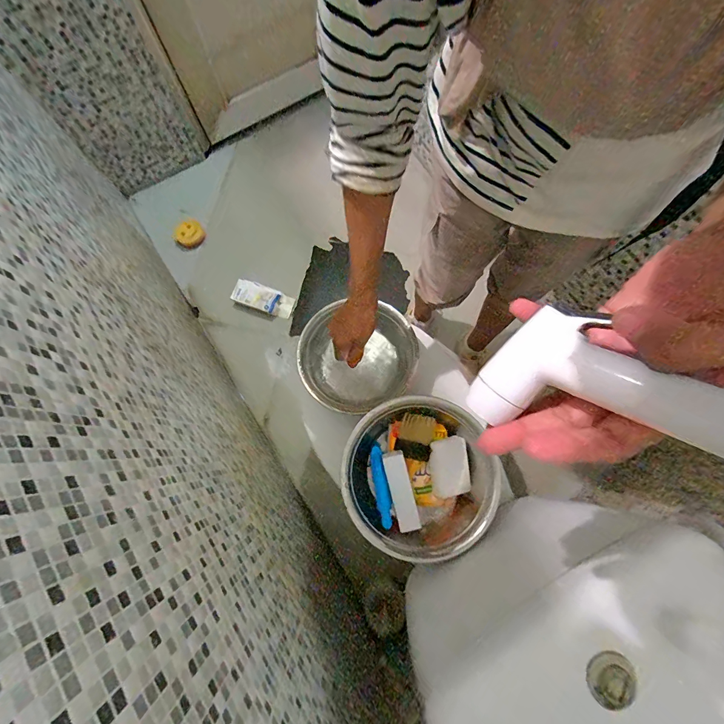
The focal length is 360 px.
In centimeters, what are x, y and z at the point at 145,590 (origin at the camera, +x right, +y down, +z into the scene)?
(-19.9, 21.0, 33.1)

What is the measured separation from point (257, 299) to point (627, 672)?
1209 mm

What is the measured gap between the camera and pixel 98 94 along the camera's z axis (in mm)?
1001

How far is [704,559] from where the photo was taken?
0.377 meters

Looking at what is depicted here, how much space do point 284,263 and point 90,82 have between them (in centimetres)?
75.5

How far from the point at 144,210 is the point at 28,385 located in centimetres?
124.7

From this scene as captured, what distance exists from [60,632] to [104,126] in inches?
51.96

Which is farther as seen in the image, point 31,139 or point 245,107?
point 245,107

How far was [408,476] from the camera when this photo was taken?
67.2cm

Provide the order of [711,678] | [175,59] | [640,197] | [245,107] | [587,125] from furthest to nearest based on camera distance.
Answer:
[245,107]
[175,59]
[640,197]
[711,678]
[587,125]

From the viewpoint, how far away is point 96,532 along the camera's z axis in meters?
0.318

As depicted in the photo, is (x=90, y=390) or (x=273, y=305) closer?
(x=90, y=390)

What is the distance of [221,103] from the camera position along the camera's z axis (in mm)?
1263

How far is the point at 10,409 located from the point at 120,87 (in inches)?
45.31

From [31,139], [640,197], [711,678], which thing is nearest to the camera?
[711,678]

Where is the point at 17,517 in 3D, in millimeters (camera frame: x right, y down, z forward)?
(-250, 113, 262)

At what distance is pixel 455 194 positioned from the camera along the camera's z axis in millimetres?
551

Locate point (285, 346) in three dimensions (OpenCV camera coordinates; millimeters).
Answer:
(-268, -54, 1261)

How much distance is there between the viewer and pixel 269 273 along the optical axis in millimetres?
1480

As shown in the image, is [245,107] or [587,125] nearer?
[587,125]

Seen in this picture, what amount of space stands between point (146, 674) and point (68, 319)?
0.429 meters

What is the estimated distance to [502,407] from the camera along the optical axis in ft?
0.662

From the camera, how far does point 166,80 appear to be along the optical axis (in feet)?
3.548
